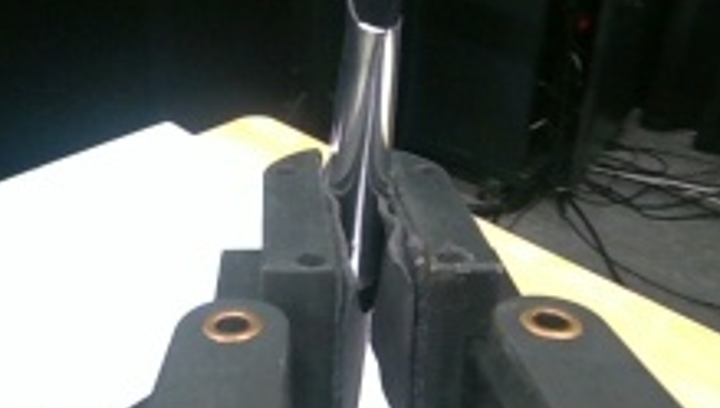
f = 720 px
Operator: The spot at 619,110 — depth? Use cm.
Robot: 189.3 cm
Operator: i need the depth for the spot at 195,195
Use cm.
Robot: 52.7 cm
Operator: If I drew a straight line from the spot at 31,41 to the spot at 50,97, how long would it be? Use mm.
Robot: 109 mm
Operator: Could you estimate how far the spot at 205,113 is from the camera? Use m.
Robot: 1.497 m
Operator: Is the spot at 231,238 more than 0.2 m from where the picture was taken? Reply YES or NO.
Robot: YES
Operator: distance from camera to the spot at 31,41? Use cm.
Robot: 112.1 cm
